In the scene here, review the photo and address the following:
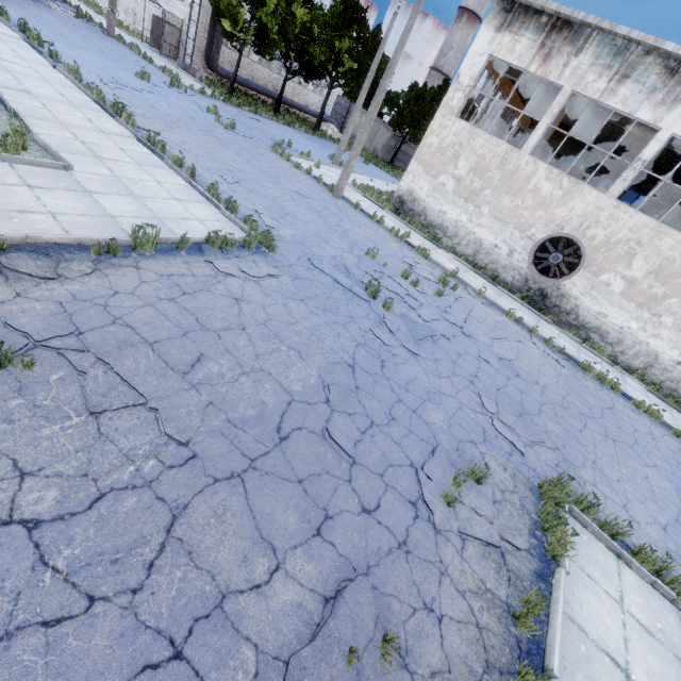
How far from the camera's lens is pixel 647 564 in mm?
5797

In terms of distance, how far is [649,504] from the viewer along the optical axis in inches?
297

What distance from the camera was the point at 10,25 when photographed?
14.4 metres

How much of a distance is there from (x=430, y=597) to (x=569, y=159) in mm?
32969

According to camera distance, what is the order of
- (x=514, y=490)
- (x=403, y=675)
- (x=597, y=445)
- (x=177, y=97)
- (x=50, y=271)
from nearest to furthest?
(x=403, y=675) < (x=50, y=271) < (x=514, y=490) < (x=597, y=445) < (x=177, y=97)

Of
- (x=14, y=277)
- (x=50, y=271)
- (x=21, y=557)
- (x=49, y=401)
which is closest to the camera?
(x=21, y=557)

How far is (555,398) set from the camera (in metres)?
9.77

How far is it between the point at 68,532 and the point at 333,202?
50.1 feet

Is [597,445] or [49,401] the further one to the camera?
[597,445]

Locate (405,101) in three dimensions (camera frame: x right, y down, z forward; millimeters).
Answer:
(6480, -23656, 33719)

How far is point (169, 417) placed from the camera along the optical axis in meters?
4.16

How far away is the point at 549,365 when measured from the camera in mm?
11648

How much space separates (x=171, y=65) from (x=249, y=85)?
6.44 metres

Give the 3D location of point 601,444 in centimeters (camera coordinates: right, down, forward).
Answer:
(675, 268, 880)

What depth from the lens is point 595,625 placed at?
15.0 ft

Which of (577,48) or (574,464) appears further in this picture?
(577,48)

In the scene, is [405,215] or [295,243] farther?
[405,215]

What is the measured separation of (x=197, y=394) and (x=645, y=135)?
21.4m

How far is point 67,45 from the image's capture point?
1667 cm

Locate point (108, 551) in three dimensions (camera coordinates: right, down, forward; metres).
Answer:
(-2.05, 1.86, 3.00)

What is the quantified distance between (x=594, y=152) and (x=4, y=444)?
35.0 metres

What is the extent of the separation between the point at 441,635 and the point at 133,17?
46.4 metres

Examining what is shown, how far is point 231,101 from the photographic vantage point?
79.1ft
